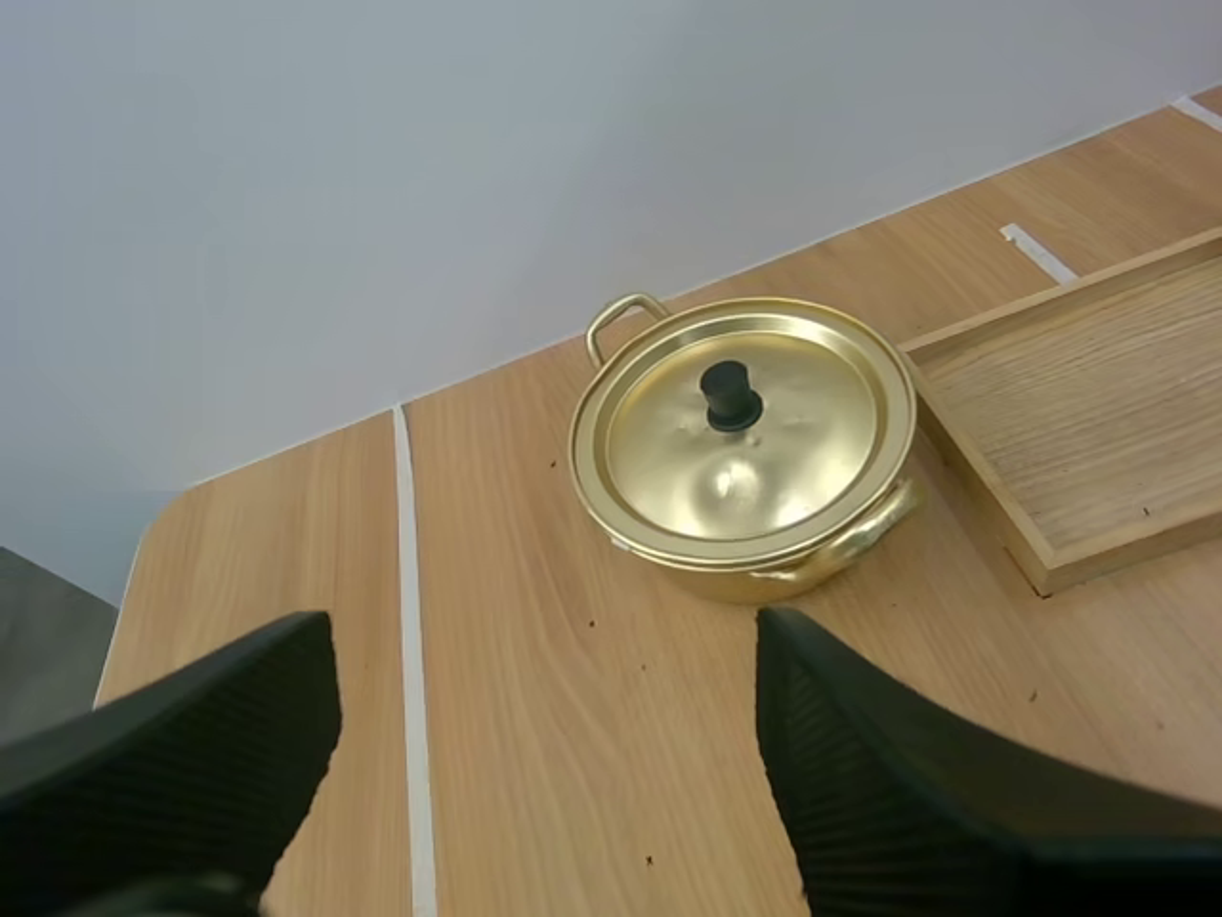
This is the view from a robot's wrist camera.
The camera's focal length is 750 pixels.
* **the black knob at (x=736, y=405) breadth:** 2.3cm
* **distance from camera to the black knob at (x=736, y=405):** 34.9cm
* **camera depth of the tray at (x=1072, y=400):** 39.2cm
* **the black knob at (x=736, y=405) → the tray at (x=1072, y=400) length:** 19.1cm
